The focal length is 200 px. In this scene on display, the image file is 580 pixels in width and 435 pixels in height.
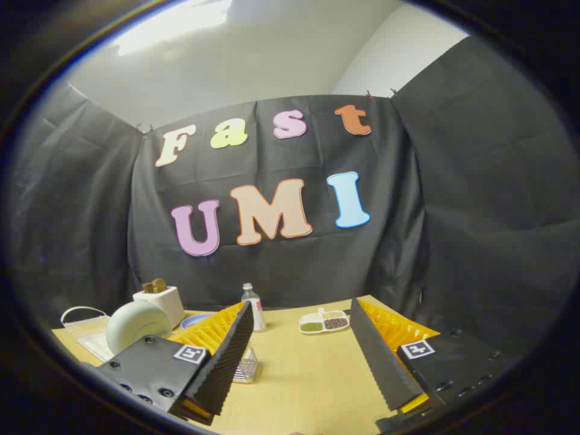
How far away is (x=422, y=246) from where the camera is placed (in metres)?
0.78

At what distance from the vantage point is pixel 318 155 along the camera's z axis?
0.99 meters

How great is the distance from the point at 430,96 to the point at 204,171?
1361 mm

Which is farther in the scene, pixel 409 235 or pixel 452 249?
pixel 409 235

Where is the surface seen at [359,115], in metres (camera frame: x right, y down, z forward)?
(0.413, -0.734, 1.024)

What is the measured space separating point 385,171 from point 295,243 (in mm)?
601

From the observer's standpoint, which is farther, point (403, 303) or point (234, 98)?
point (234, 98)

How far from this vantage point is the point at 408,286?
2.386ft

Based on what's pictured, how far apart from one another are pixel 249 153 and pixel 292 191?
1.190ft

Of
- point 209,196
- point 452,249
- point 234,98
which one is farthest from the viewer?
point 234,98

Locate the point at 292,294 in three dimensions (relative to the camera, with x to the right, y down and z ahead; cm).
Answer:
(0.8, 40.8, 85.4)

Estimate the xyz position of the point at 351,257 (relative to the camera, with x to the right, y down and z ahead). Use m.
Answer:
(0.269, 0.203, 0.827)

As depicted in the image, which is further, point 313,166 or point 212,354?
point 313,166

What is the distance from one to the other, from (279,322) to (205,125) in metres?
1.35

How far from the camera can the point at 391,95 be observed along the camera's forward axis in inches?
40.16

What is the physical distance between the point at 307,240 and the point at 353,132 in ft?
2.46

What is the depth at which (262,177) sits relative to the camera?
39.13 inches

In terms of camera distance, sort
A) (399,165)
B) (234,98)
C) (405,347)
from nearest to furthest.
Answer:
(405,347) → (399,165) → (234,98)

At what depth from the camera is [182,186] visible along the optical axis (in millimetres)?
1015

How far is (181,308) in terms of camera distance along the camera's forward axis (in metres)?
0.65

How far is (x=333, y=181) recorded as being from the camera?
3.076 ft

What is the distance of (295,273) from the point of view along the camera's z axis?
34.24 inches

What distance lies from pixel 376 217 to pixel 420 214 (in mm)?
240
